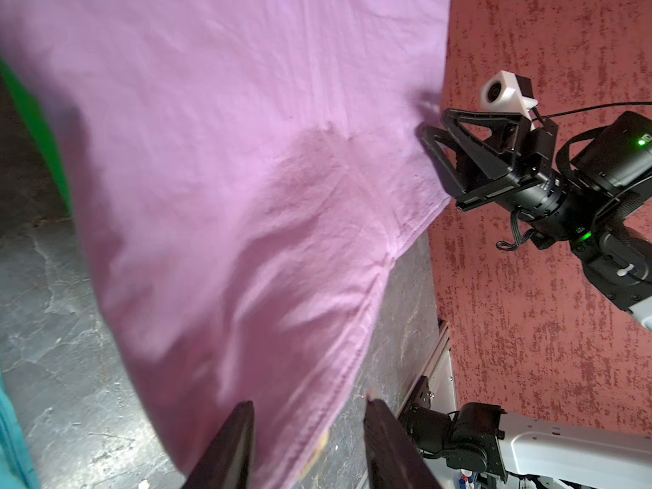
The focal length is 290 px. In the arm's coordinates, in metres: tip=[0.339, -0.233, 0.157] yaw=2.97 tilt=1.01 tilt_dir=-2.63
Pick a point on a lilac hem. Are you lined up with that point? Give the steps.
Lilac hem: pixel (337, 387)
Spot straight below the gripper: (301, 410)
Error right in the picture: about 0.018 m
Error up in the picture: about 0.002 m
Picture right, in the arm's axes = (cos(yaw), sin(yaw)) = (cos(2.97), sin(2.97)) = (-0.985, 0.171)
Picture up, in the arm's axes = (-sin(yaw), cos(yaw)) = (-0.171, -0.985)
Move = error right * picture right + error up * picture up = 0.018 * (-0.985, 0.171) + 0.002 * (-0.171, -0.985) = (-0.018, 0.001) m
Target = tip + move = (0.339, -0.233) + (-0.018, 0.001) = (0.321, -0.232) m
Length of the move = sqrt((-0.018)^2 + 0.001^2) = 0.018 m
Lined up (within 0.02 m)? 0.018 < 0.02, so yes
